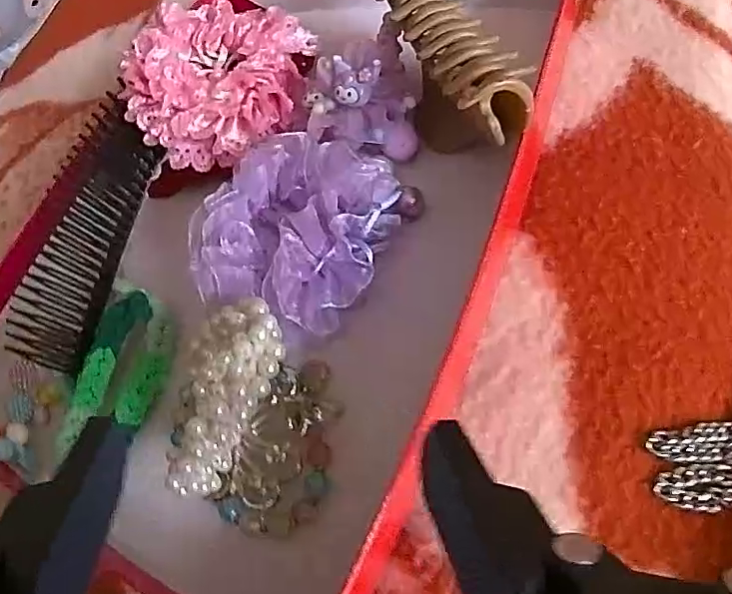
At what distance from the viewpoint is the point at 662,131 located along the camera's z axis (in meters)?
0.218

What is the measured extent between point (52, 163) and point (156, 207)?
0.382ft

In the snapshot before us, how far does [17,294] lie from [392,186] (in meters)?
0.186

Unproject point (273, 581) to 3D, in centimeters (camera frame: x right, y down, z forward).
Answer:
(-2.5, 8.4, 16.6)

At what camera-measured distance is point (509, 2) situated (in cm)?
26.2

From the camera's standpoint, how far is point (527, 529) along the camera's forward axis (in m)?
0.087

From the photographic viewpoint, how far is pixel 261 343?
20.1 centimetres

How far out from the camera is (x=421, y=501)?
17.4cm

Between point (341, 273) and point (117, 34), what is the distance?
31.1 cm

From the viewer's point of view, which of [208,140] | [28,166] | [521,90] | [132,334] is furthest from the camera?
[28,166]

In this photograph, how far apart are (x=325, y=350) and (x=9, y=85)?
1.276ft

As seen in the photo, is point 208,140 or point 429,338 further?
point 208,140

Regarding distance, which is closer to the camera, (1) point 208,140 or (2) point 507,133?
(2) point 507,133

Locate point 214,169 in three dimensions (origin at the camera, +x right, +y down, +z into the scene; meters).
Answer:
(-0.067, -0.057, 0.267)

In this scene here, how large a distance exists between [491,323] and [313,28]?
196 mm

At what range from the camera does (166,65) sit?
24.2 centimetres

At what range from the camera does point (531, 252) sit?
206 millimetres

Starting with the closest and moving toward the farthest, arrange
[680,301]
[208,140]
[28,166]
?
[680,301] < [208,140] < [28,166]

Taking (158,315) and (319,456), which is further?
(158,315)

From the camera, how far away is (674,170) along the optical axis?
21.0cm

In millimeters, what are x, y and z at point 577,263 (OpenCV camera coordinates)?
(72, -11, 201)

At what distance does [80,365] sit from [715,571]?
0.235m

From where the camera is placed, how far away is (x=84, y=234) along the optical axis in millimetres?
263
